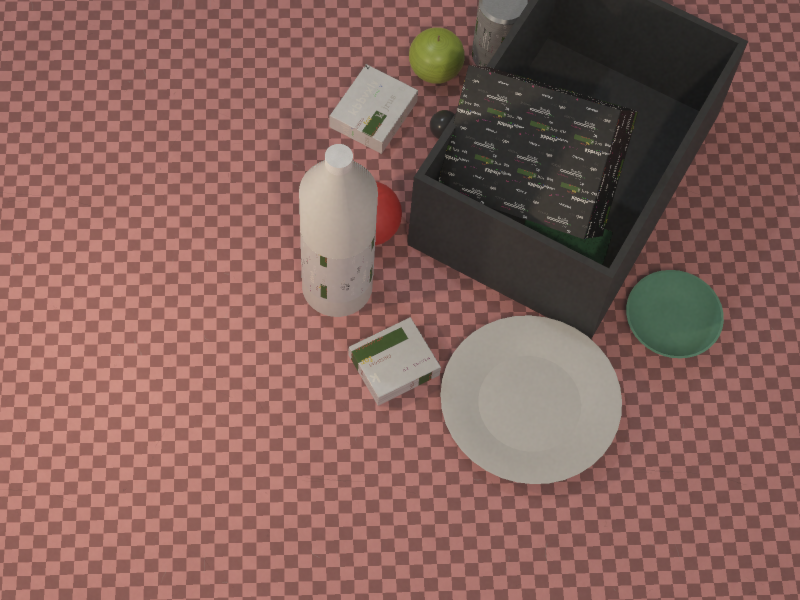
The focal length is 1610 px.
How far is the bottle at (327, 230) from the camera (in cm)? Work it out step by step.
Actual size ~ 8.5 cm
Opposite edges: (300, 230), (375, 230)
Size in the image = 375 - 300 = 75 px
Depth = focal length * actual size / size in the image = 1610 * 8.5 / 75 = 182.5 cm
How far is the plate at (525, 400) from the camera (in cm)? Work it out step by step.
Actual size ~ 21.6 cm
Opposite edges: (441, 400), (621, 400)
Size in the image = 621 - 441 = 180 px
Depth = focal length * actual size / size in the image = 1610 * 21.6 / 180 = 193.2 cm
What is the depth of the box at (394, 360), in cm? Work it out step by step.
Actual size ~ 8.9 cm
Opposite edges: (361, 377), (426, 345)
Size in the image = sqrt((426 - 361)**2 + (377 - 345)**2) = 72 px
Depth = focal length * actual size / size in the image = 1610 * 8.9 / 72 = 199.0 cm
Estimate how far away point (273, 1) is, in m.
2.193
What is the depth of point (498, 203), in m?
1.901
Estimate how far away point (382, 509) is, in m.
1.884
